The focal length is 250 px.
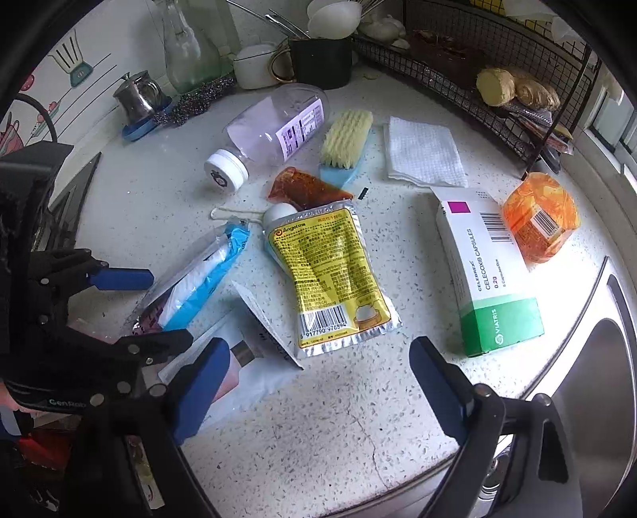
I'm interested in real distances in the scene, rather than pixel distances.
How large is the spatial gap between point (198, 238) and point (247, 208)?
2.05 inches

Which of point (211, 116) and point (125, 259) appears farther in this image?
point (211, 116)

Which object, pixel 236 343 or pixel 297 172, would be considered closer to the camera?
pixel 236 343

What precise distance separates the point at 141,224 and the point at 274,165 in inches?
6.50

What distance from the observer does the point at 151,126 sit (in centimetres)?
30.6

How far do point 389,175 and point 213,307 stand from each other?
0.181 meters

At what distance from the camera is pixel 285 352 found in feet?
0.501

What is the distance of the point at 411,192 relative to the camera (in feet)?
0.637

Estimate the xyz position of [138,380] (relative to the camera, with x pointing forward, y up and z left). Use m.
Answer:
(0.083, -0.052, 0.087)

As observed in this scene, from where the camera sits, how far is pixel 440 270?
0.164 metres

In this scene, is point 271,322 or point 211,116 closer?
point 271,322

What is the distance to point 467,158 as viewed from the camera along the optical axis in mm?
209

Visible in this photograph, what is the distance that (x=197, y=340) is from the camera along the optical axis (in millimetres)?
160

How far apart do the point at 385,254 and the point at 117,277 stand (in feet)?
0.695

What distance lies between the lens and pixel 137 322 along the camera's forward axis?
15.5cm

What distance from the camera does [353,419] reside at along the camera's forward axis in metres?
0.132

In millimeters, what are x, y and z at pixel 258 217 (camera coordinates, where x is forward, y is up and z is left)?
(199, 46, 52)

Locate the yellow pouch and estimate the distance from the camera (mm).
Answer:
[331,275], 161 mm

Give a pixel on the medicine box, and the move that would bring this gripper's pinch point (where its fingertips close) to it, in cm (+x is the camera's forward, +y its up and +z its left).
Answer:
[490, 275], offset (0.3, 3.4, -11.1)
